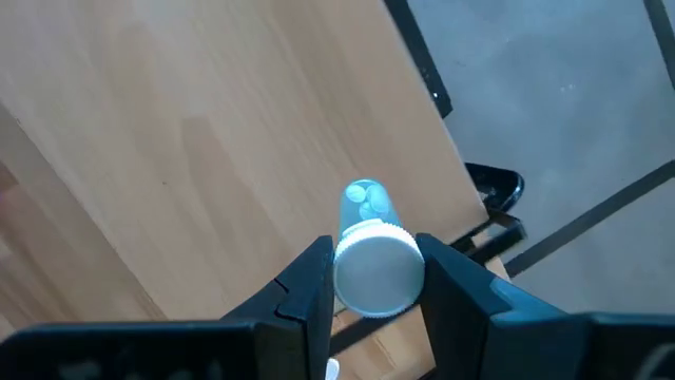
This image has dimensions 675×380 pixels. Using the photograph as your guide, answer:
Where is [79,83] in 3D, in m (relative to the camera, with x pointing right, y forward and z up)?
(-0.134, 0.172, 0.054)

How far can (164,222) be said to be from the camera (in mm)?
188

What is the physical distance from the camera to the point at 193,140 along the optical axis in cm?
18.5

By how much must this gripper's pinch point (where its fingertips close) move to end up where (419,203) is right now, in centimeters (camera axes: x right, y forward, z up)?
(3.5, 10.1, 1.1)

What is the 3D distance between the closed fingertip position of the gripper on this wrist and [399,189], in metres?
0.102

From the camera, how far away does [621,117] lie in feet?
4.183

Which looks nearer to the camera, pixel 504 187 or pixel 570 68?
pixel 504 187

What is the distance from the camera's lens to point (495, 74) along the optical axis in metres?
1.163

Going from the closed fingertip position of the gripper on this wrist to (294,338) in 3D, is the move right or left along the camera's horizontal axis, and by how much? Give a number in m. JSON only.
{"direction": "left", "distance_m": 0.018}

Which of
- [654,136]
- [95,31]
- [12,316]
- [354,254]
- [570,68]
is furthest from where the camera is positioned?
[654,136]

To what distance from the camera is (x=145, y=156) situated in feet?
0.597

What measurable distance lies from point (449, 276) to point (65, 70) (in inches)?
8.03

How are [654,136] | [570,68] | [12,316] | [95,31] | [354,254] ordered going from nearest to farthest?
[354,254], [95,31], [12,316], [570,68], [654,136]

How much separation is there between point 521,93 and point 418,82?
118.1 centimetres

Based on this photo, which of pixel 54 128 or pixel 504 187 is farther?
pixel 504 187

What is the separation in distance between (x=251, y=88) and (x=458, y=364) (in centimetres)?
16.4

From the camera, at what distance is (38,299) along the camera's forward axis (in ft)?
1.054

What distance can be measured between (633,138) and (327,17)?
5.185 ft

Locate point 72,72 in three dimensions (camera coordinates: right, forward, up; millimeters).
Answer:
(-137, 170, 59)

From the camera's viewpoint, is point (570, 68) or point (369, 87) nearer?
point (369, 87)

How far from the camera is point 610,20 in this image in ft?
3.959

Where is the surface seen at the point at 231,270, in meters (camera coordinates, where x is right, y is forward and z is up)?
(-0.066, 0.199, -0.047)

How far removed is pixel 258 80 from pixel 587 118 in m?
1.439

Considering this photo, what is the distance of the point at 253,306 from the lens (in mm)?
63

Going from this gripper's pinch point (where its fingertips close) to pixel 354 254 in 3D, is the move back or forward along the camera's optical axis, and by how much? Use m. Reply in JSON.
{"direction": "back", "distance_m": 0.019}

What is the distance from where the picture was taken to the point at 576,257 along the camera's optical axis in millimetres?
1328

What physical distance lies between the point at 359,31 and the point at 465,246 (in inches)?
5.60
